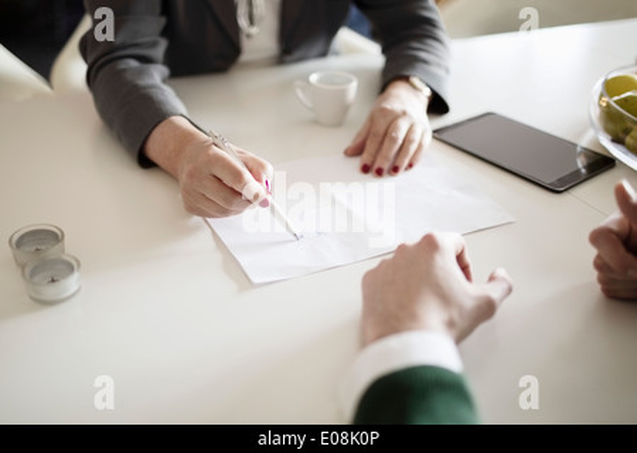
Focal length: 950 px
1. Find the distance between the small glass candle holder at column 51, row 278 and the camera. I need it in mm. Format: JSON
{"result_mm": 859}
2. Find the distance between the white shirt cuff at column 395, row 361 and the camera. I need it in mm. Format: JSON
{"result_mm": 753}
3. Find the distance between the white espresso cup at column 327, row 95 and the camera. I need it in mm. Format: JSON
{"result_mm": 1131}
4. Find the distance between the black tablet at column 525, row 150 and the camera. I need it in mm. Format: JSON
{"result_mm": 1113}
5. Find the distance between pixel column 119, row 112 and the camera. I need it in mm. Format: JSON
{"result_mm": 1076}
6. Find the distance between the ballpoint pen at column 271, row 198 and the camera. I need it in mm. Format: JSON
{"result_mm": 952}
